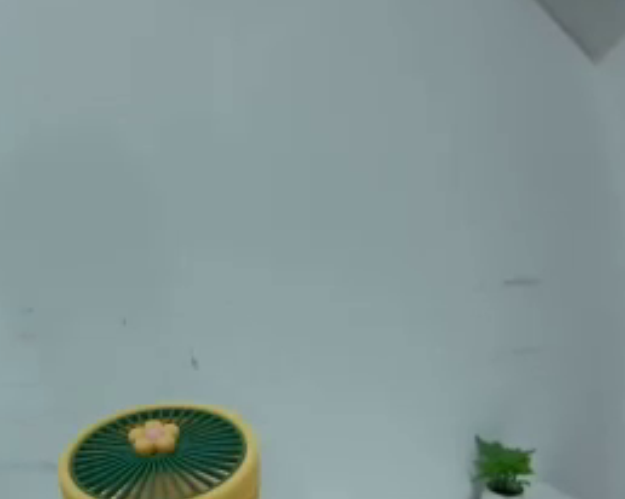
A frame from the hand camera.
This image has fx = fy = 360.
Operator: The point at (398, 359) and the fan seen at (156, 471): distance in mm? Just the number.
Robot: 422
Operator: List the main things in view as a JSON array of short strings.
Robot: ["round yellow and green object", "potted plant", "pale wall"]
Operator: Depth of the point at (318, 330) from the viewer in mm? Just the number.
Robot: 448
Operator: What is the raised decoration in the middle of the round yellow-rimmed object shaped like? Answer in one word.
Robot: Flower
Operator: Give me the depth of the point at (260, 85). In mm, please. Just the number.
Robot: 480
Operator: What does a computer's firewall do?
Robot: Filters network traffic
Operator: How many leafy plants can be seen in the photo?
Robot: There is one leafy plant in the photo.
